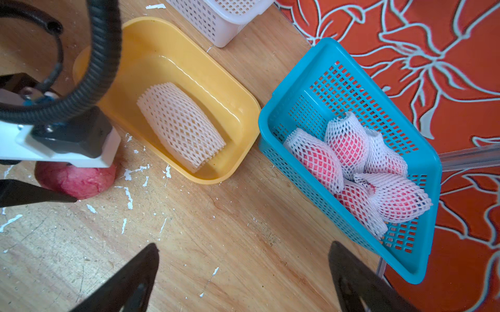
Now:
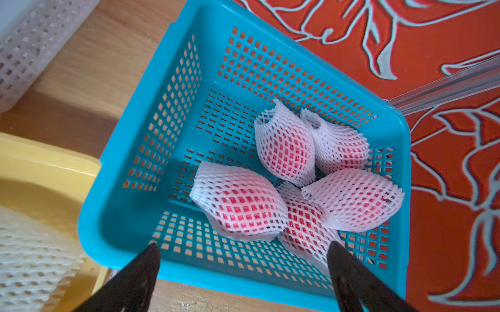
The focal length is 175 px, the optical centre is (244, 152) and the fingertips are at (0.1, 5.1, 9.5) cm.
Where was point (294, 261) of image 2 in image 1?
[344, 211]
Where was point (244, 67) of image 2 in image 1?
[331, 87]
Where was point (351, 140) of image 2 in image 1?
[395, 157]
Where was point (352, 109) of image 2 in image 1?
[399, 138]
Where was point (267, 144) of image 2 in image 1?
[334, 136]
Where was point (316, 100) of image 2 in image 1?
[373, 124]
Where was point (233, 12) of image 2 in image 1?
[341, 52]
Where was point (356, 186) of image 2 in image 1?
[397, 180]
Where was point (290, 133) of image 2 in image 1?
[354, 133]
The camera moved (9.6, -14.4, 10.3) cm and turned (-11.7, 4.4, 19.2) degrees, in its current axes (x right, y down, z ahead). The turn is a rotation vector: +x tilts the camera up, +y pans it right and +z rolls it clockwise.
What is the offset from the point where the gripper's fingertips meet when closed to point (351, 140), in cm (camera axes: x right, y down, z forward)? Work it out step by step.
Match in image 1: (395, 157)
Lens distortion: small
Without the rotation = (395, 157) rotated by (11.7, -4.4, -19.2) degrees = (367, 75)
Parallax in y = 75 - 140 = -65 px
Pixels from centre = 75 - 152 = -77 px
Depth = (focal length * move down - pixels from centre * move ahead) / parallax = (175 * (-14.4) - (-77) * 10.3) / (-65) = (-2520 - (-793.1)) / (-65) = -1726.9 / (-65) = 26.6 cm
Right of the camera ~ 16.3 cm
Down from the camera ~ -1.6 cm
From the fingertips = (right, down, depth) - fingertips = (16.3, -1.6, 26.6) - (0.1, 5.1, 9.5) = (16.2, -6.7, 17.1) cm
Would the fingertips close on that exact spot? no
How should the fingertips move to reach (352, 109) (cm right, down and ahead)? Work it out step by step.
Match in image 1: (399, 138)
Lens distortion: small
Without the rotation = (399, 138) rotated by (11.7, -4.4, -19.2) degrees = (367, 54)
Parallax in y = 54 - 109 = -55 px
Pixels from centre = 54 - 152 = -98 px
Depth = (focal length * move down - pixels from centre * move ahead) / parallax = (175 * (-14.4) - (-98) * 10.3) / (-55) = (-2520 - (-1009.4)) / (-55) = -1510.6 / (-55) = 27.5 cm
Right of the camera ~ 17.0 cm
Down from the camera ~ -6.2 cm
From the fingertips = (right, down, depth) - fingertips = (17.0, -6.2, 27.5) - (0.1, 5.1, 9.5) = (16.9, -11.3, 18.0) cm
Would the fingertips close on that exact spot? no
